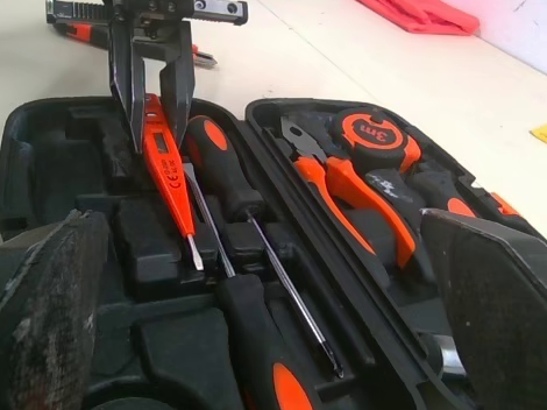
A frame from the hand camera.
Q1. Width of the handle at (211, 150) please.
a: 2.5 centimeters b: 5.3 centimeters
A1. a

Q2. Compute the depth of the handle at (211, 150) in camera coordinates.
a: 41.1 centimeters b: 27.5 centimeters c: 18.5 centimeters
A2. b

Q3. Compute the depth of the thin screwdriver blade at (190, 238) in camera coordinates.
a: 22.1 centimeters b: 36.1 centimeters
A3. a

